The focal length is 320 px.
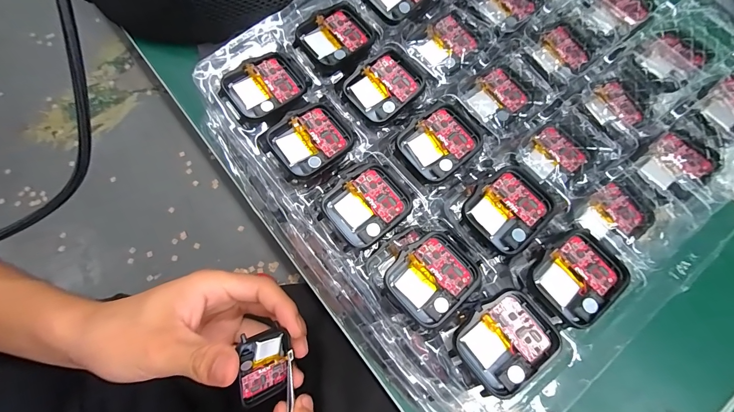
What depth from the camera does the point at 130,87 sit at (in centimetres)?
107.6

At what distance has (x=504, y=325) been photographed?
0.155 metres

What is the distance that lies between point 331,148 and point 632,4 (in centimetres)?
23.6

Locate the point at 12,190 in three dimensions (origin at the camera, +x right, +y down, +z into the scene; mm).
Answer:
(-1063, -48, 971)

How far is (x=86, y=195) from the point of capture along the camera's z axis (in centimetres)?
96.2

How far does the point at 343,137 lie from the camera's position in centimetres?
19.3

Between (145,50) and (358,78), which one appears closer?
(358,78)

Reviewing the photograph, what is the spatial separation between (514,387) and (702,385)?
0.600 feet

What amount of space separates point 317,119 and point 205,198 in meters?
0.939

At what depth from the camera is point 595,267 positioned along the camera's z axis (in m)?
0.167

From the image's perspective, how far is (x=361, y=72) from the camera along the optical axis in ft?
0.656

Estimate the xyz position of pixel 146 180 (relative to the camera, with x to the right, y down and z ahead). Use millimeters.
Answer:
(-676, -77, 996)

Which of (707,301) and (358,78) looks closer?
(358,78)

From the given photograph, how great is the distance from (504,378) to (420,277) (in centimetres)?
6.0

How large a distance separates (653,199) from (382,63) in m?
0.181

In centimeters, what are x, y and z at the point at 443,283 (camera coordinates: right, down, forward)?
(4.0, 4.0, 16.8)

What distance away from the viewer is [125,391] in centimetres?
30.1

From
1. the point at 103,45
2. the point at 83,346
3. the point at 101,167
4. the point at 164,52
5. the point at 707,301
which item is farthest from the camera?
the point at 103,45

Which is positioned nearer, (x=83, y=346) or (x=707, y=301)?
(x=83, y=346)

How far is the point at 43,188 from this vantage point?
3.212 ft

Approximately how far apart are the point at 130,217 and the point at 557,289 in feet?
3.725

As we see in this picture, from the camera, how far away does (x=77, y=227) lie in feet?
3.092

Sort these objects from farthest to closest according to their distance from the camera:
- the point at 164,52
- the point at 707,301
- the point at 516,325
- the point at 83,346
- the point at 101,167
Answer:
the point at 101,167 → the point at 164,52 → the point at 707,301 → the point at 83,346 → the point at 516,325
